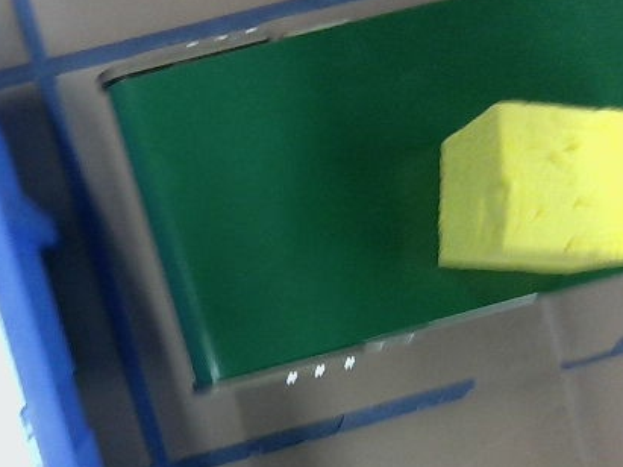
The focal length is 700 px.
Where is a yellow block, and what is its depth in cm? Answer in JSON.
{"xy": [544, 185], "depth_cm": 27.4}
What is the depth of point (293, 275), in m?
0.32
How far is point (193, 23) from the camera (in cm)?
38.3
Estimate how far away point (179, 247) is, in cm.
31.5
